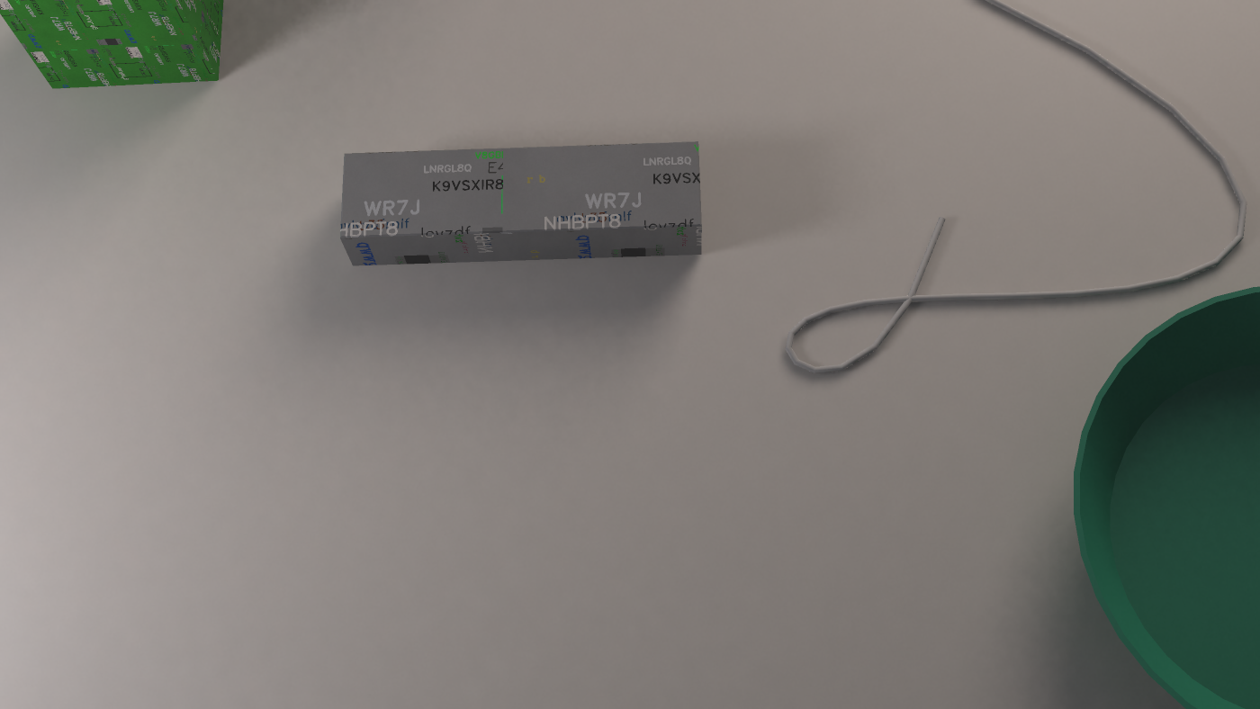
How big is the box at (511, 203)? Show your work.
True size ≈ 18.9 cm
Opposite edges: (341, 210), (700, 197)
Size in pixels = sqrt((700 - 341)^2 + (210 - 197)^2) = 359 px
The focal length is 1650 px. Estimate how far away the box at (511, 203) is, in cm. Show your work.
Depth = focal length * true size / size in pixels = 1650 * 18.9 / 359 = 86.9 cm
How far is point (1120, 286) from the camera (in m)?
0.878
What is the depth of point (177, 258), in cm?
90.7
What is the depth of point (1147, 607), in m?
0.814
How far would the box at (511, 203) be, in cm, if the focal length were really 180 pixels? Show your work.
Depth = focal length * true size / size in pixels = 180 * 18.9 / 359 = 9.5 cm
